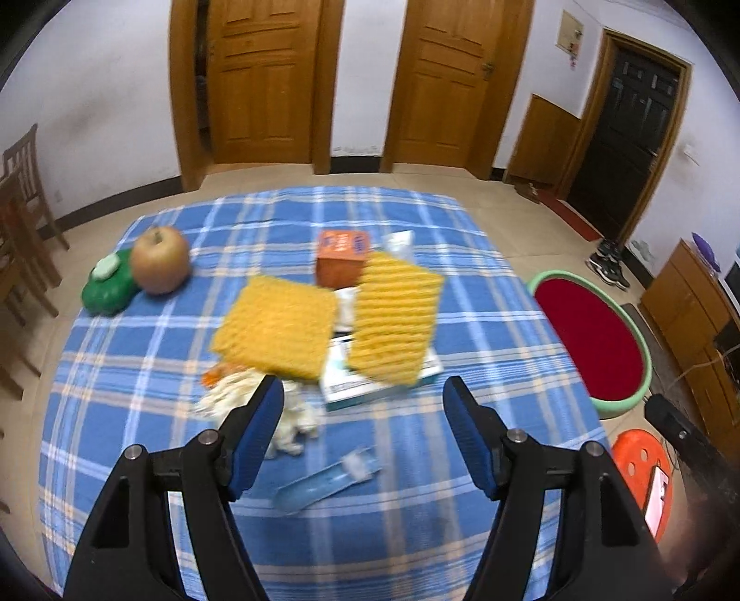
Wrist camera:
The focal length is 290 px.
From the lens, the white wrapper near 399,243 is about 0.29 m away.
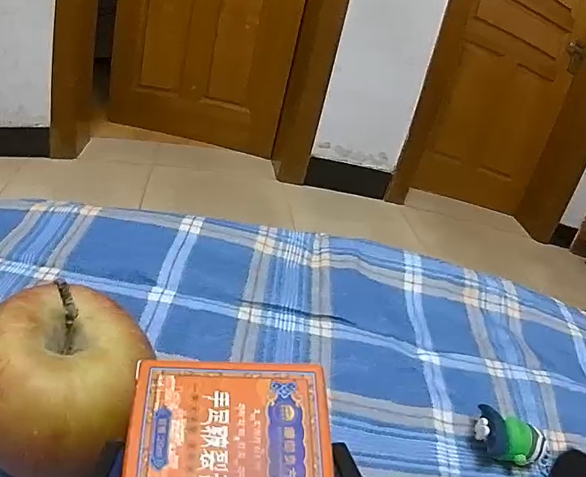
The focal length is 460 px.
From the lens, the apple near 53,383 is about 0.11 m away.
